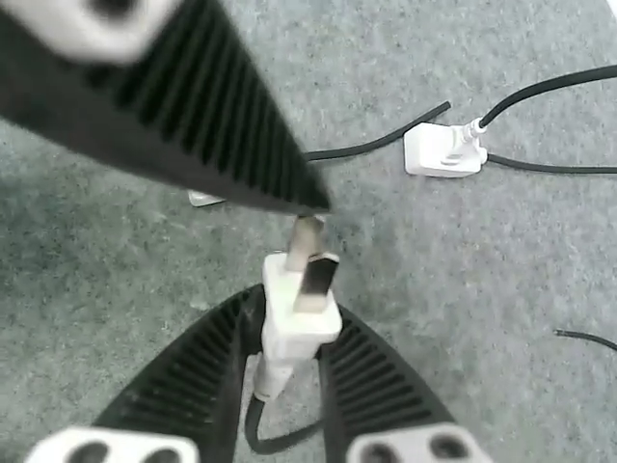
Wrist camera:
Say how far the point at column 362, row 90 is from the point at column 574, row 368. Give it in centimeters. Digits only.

24.4

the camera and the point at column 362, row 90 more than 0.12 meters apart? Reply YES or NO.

YES

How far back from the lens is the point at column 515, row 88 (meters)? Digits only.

0.341

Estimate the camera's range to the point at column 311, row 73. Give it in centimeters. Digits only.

28.7

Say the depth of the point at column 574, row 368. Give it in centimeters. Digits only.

30.5

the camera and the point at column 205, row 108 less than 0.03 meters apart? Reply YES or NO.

NO

